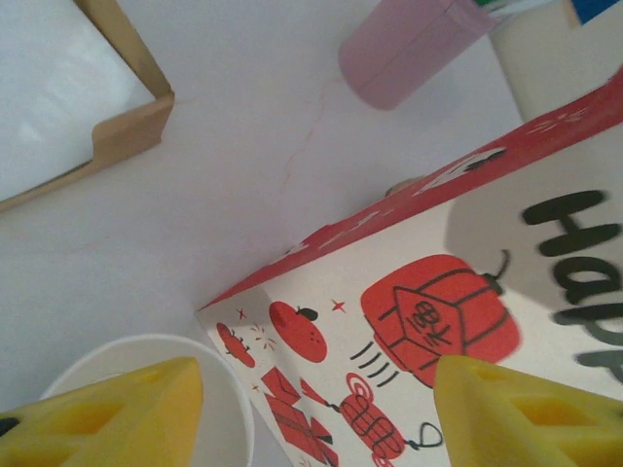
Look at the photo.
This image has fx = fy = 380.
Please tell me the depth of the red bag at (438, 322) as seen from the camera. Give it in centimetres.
Relative to the camera, the red bag at (438, 322) sits at a depth of 13.3 cm.
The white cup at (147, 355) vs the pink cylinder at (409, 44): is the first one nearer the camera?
Yep.
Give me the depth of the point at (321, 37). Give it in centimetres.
From the viewpoint of this photo, the point at (321, 37) is 46.0 cm away.
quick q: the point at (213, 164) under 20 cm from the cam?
Nope.
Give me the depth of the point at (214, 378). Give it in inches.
The point at (214, 378) is at a depth of 6.7 in.
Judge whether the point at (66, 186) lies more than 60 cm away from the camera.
Nope.
